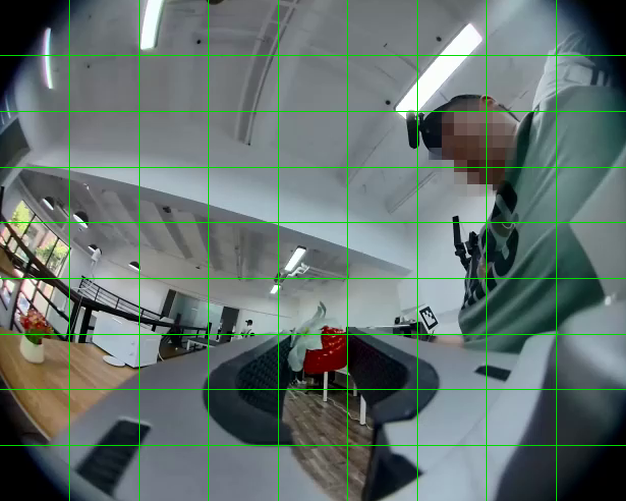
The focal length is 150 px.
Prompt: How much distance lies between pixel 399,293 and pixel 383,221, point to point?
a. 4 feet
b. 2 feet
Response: a. 4 feet

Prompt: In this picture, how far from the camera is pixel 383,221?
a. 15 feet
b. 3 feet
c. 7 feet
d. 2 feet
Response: c. 7 feet

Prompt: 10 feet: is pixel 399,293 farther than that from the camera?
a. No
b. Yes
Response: a. No

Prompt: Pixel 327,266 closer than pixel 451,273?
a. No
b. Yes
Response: a. No

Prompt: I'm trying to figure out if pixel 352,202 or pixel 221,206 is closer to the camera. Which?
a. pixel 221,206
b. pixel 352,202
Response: a. pixel 221,206

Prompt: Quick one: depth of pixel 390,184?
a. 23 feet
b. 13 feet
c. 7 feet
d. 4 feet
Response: c. 7 feet

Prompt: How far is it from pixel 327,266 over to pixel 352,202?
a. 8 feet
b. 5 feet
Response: a. 8 feet

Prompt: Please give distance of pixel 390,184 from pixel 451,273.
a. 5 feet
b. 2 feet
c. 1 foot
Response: a. 5 feet

